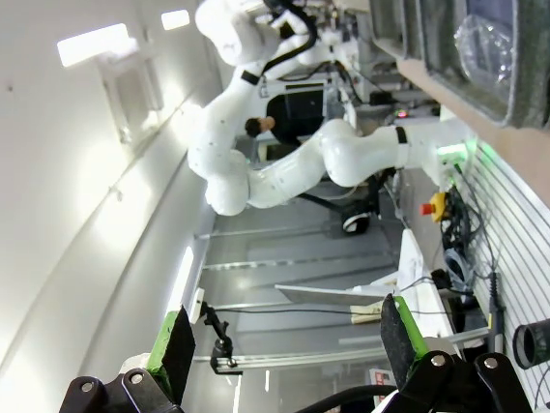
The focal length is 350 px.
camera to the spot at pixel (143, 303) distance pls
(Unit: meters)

around 2.747 m

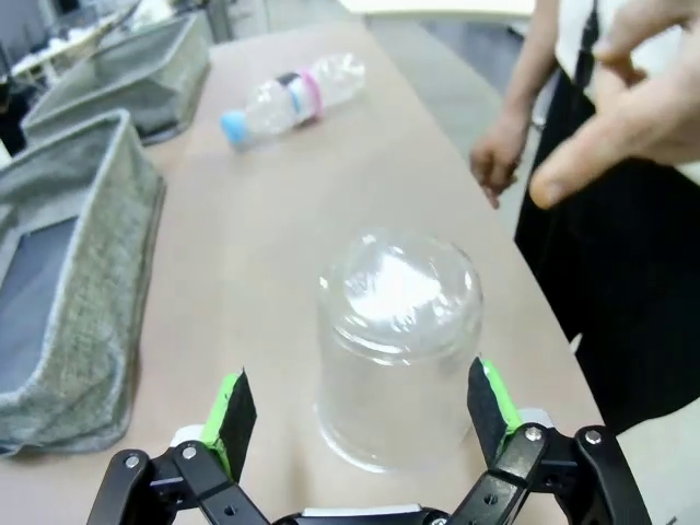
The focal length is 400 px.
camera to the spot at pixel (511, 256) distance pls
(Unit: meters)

around 0.271 m

